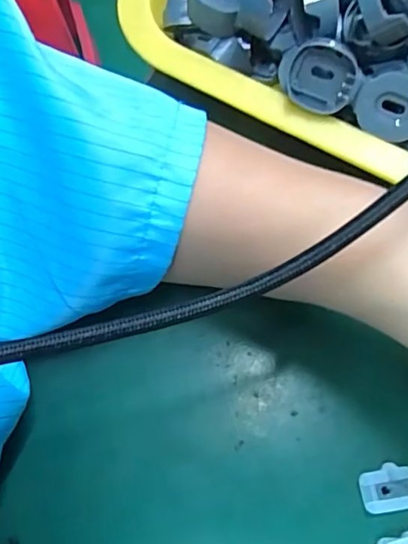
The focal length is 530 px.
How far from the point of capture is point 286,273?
0.14 m

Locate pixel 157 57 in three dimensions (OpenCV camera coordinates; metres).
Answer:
(-0.020, -0.093, 0.241)

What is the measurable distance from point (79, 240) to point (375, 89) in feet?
0.43

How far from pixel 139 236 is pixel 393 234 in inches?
3.26

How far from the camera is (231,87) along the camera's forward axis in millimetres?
234

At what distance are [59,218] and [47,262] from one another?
1.8cm

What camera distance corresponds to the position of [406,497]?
7.84 inches

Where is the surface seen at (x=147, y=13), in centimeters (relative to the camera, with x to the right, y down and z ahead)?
(-2.6, -11.7, 25.2)

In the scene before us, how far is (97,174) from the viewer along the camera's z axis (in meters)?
0.18

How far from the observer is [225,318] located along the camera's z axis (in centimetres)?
23.0

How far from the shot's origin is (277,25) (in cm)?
24.5

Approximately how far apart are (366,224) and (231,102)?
0.377 feet

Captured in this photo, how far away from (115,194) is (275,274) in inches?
2.65

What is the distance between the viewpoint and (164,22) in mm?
255

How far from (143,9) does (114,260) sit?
0.434 ft

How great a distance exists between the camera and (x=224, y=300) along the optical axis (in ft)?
0.47

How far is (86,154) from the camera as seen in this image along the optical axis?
179 millimetres

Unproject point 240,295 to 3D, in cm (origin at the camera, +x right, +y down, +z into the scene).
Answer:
(1.0, 0.7, 14.4)
